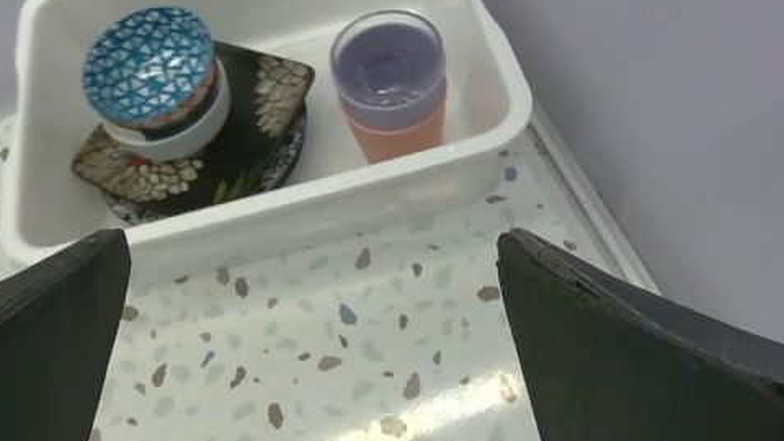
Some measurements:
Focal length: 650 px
A gripper closing on the purple cup needs an opening of about 8.5 cm.
The dark floral plate at pixel <123, 208> appears at a camera distance of 60.9 cm.
The distance from the camera to the purple cup is 49.8 cm.
